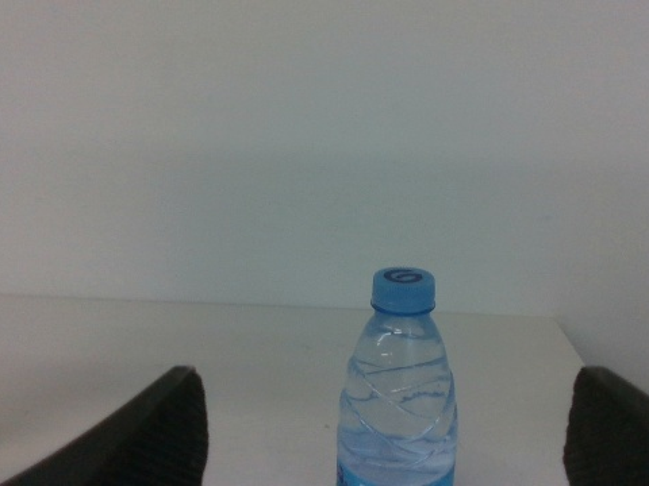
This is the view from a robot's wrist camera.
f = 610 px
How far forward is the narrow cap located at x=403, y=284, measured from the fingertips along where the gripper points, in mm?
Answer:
About 175 millimetres along the axis.
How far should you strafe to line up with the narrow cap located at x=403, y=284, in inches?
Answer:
Around 0.6 inches to the right.
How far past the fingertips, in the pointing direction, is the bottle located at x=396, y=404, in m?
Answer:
0.154 metres from the fingertips.
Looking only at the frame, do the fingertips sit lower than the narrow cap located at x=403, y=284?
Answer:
Yes.
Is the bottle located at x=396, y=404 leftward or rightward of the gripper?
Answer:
It's right for the bottle located at x=396, y=404.
